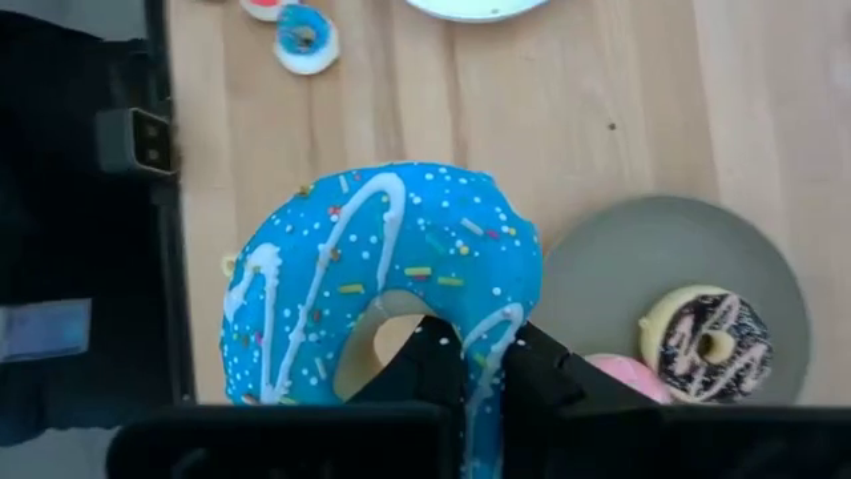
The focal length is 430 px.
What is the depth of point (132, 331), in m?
0.34
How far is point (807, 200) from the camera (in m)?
0.32
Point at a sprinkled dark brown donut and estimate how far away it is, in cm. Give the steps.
Location: (704, 342)
Edges: (661, 380), (753, 310)
Span in the image = √((753 - 661)² + (380 - 310)²) = 116 px
True span ≈ 8.3 cm
Distance = focal length × true span / span in the image = 430 × 8.3 / 116 = 30.8 cm
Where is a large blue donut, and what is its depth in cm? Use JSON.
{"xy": [386, 288], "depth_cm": 8.9}
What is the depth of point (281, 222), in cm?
9.5
